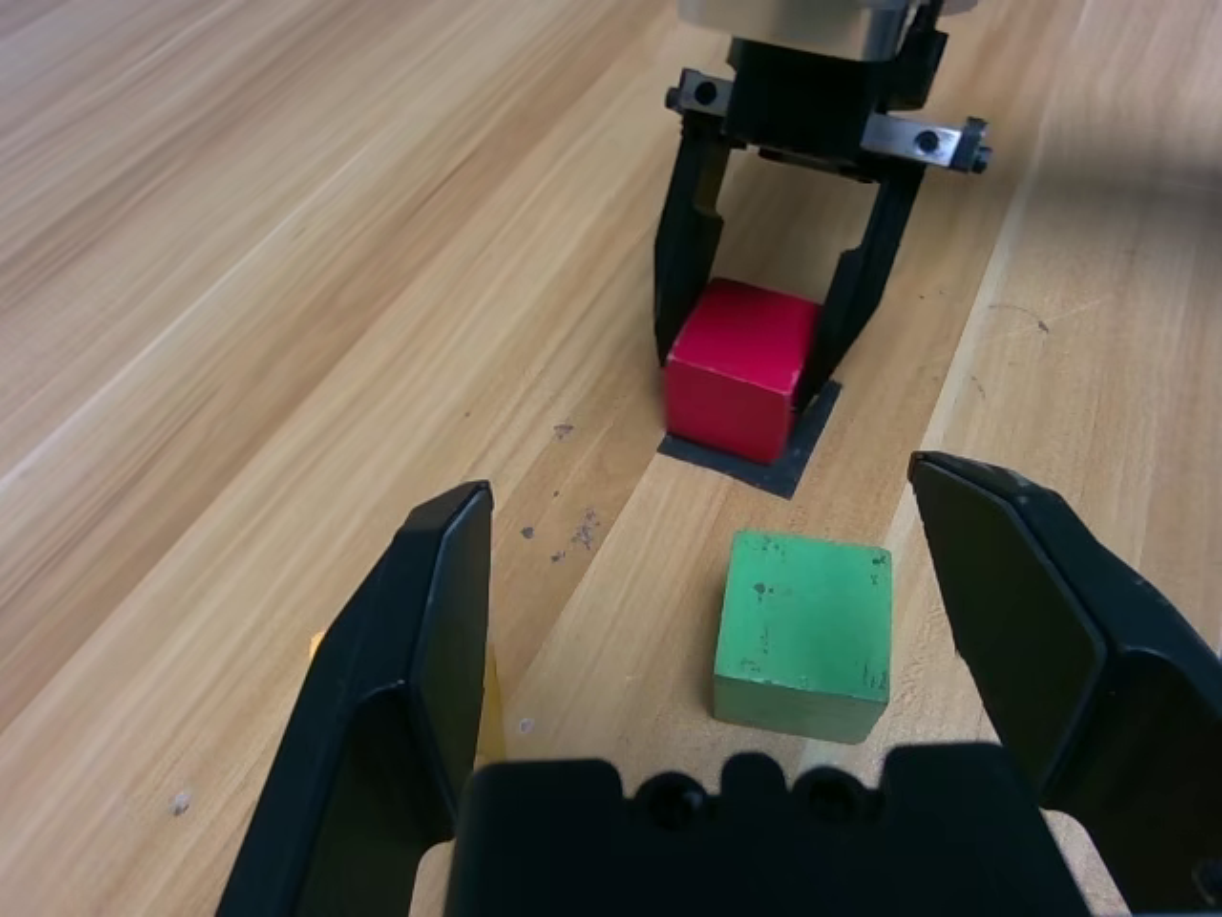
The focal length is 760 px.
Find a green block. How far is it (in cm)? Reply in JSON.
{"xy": [806, 633], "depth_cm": 18.3}
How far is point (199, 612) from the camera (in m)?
0.249
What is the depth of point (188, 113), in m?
0.428
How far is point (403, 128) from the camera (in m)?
0.398
